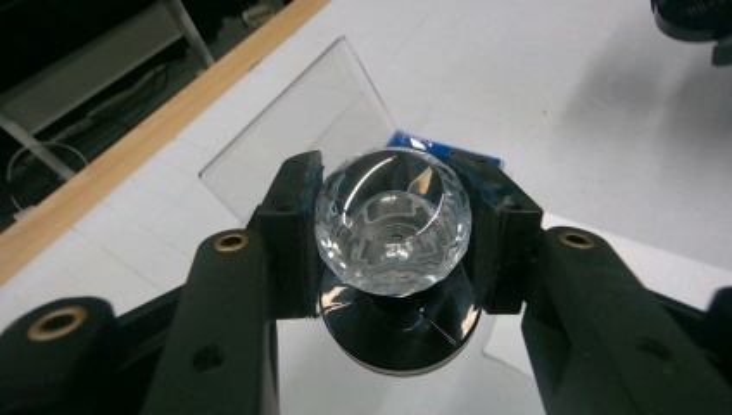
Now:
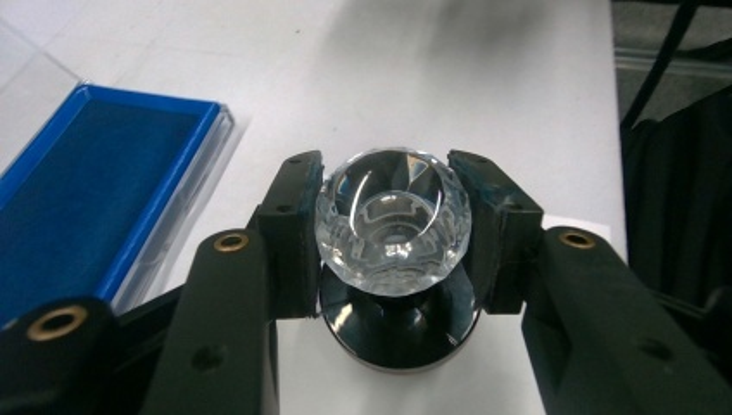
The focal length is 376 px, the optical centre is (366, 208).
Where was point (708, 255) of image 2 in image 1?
out of view
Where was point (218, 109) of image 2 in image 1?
[499, 163]
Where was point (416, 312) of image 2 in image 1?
moved
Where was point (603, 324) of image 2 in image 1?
on the gripper
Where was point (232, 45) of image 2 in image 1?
[491, 116]
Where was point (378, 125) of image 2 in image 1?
[618, 192]
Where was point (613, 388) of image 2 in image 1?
on the gripper
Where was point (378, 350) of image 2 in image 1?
on the gripper
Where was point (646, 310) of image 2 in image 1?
on the gripper
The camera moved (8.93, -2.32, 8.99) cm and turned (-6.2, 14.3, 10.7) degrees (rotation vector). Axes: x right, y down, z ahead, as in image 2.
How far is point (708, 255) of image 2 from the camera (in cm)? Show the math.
In image 1: out of view, so can't triangulate
Estimated depth ≈ 18.6 cm
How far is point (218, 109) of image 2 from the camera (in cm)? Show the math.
In image 1: (499, 163)
Lens distortion: small
Without the rotation = (499, 163) rotated by (6.2, -14.3, -10.7) degrees = (388, 110)
Parallax in x = 388 - 218 = 170 px
Pixels from centre = 388 - 366 = 22 px
Depth = (focal length × move right - pixels from centre × move ahead) / parallax = (376 × 8.93 - 22 × 8.99) / 170 = (3357.68 - 197.78) / 170 = 3159.9 / 170 = 18.6 cm
